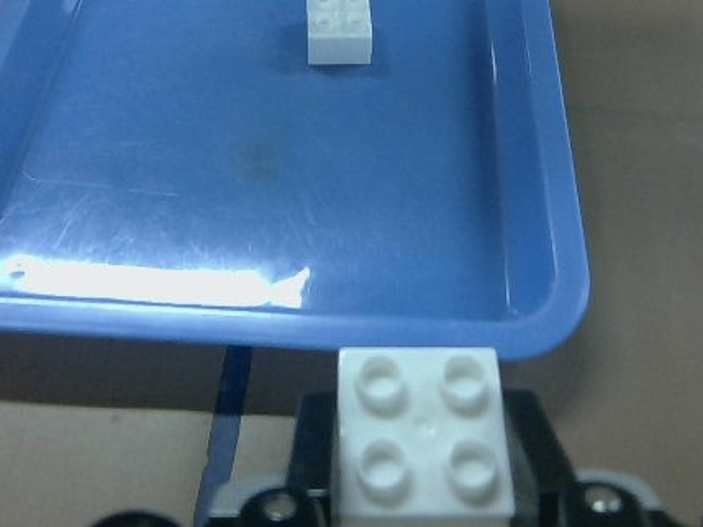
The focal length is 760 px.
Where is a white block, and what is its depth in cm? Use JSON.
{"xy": [421, 468], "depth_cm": 13.7}
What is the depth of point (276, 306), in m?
0.302
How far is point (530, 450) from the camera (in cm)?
13.3
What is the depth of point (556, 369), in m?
0.295
